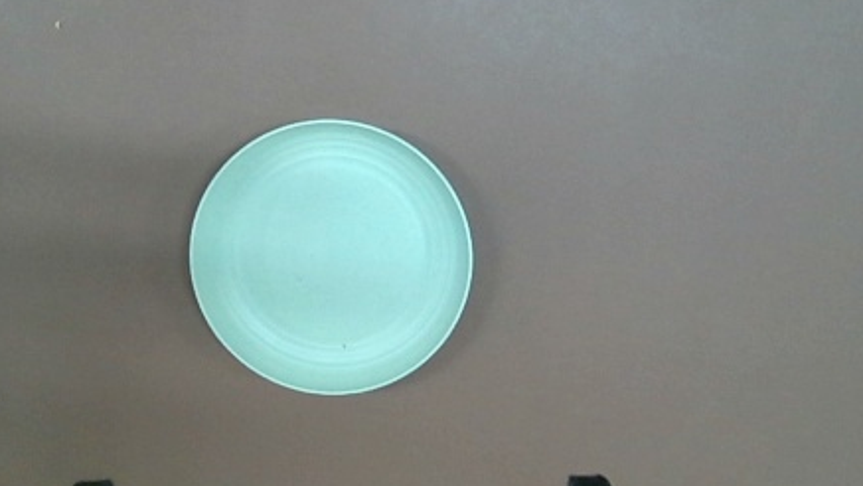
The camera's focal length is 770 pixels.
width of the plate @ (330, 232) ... 22 cm
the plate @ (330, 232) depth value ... 62 cm
